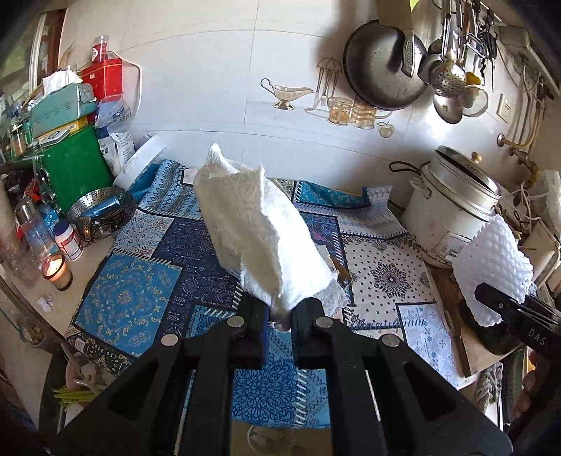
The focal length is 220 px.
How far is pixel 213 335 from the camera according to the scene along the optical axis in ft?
0.215

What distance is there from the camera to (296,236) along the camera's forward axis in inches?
3.94

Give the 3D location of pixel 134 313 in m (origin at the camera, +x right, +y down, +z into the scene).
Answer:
(-0.256, 0.151, 0.289)

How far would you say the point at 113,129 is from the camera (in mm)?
368

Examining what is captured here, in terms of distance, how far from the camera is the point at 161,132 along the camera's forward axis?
52.3cm

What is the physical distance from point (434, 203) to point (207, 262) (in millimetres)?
514

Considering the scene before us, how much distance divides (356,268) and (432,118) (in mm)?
472

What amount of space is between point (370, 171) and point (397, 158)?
0.293 feet

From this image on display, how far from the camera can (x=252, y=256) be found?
0.093 meters

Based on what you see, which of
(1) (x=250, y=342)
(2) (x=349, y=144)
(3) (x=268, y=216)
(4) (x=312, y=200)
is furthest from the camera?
(4) (x=312, y=200)

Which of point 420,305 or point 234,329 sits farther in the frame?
point 420,305

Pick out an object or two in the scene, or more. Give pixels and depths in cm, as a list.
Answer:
- crumpled paper towel (259, 225): 9.2 cm
- desk (372, 253): 48.7 cm

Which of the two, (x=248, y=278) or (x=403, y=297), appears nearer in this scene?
(x=248, y=278)

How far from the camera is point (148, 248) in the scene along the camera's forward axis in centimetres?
40.3

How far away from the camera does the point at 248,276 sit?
0.092m

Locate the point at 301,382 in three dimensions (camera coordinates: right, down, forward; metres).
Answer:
(0.030, 0.228, 0.254)

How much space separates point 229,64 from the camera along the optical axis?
0.411m

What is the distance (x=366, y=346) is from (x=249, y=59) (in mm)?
569
